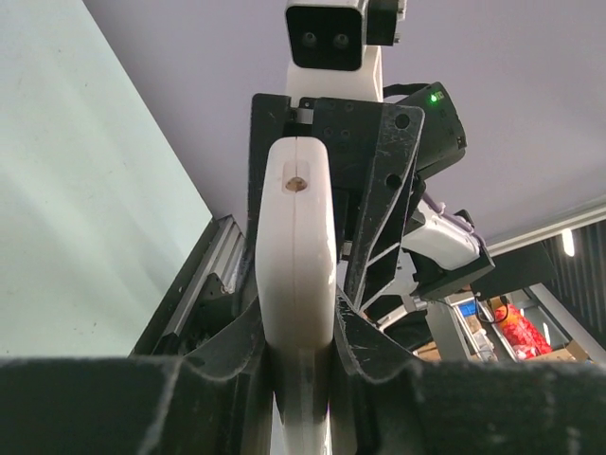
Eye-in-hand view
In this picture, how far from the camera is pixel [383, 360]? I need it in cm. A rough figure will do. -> 8 cm
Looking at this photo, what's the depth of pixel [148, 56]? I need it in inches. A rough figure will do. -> 27 in
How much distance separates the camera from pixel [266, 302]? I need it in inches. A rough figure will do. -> 3 in
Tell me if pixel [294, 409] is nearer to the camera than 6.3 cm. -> no
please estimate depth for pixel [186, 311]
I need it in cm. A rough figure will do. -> 54 cm
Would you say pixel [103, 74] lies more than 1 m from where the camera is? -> no
